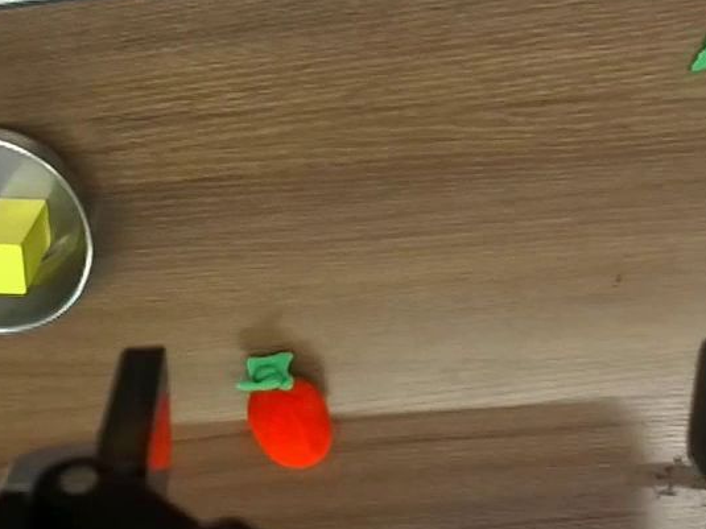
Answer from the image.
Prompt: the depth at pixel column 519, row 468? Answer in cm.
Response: 65.8

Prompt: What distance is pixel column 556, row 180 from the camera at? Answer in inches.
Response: 22.1

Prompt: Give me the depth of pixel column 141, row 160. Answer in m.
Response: 0.544

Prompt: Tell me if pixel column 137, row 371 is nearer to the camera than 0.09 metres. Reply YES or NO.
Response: NO.

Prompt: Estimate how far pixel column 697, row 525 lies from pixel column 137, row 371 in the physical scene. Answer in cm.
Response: 62.9

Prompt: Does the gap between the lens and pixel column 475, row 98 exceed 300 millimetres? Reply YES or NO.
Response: YES.

